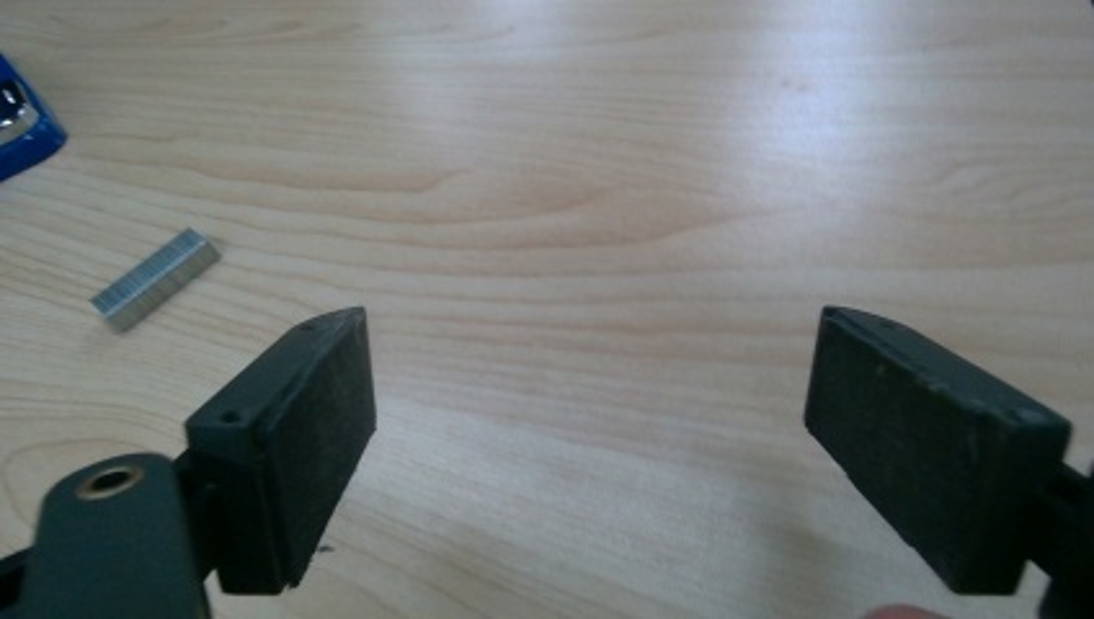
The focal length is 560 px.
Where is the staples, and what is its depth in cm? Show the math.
Pixel: (156, 279)
Opposite edges: (142, 260), (168, 296)
Size in the image = sqrt((168 - 142)^2 + (296 - 260)^2) = 44 px
Real size ≈ 1.4 cm
Distance = focal length * real size / size in the image = 560 * 1.4 / 44 = 17.8 cm
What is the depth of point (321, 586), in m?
0.12
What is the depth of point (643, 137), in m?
0.19
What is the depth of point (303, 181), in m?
0.20
